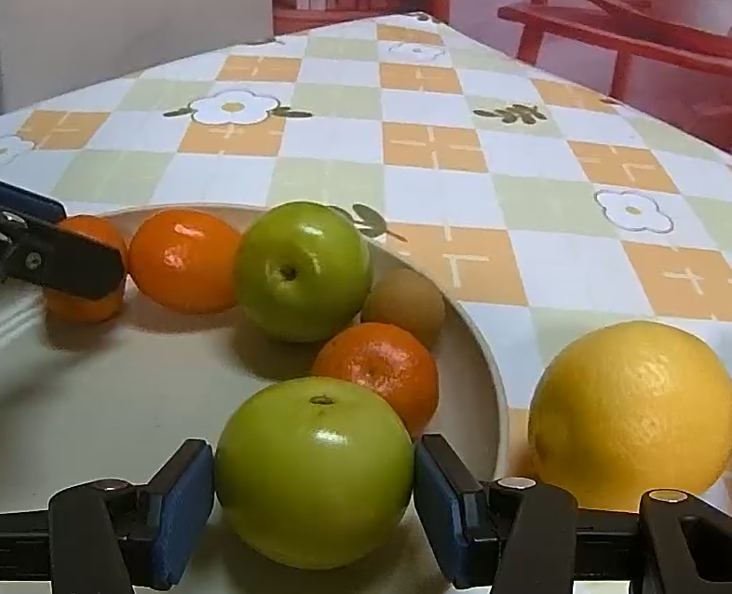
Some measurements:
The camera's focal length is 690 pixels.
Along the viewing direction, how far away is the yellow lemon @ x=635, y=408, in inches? Roughly 6.4 inches.
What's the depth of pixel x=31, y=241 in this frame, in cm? Roughly 17.8 centimetres.
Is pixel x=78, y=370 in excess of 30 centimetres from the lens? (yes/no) No.
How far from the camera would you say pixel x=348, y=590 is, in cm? Roughly 16.2 centimetres.
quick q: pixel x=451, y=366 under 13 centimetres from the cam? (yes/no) No.
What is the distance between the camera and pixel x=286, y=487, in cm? Roughly 12.7 centimetres.
